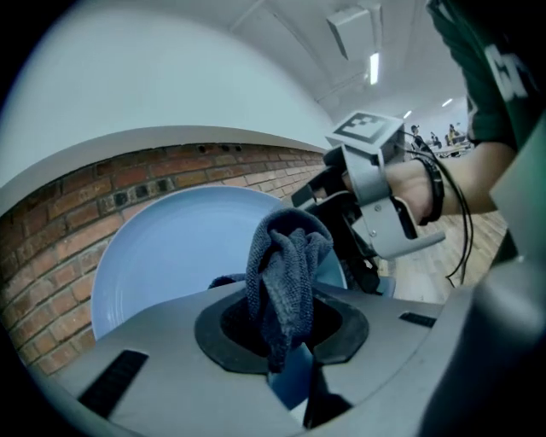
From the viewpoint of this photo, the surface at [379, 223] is 8.8 cm away.
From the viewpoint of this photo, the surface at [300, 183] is 95.8 cm away.
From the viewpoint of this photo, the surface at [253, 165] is 63.6 cm away.
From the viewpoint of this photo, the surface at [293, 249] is 7.9 cm away.
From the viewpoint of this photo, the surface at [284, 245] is 8.2 cm away.
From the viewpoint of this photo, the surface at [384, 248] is 8.3 cm away.
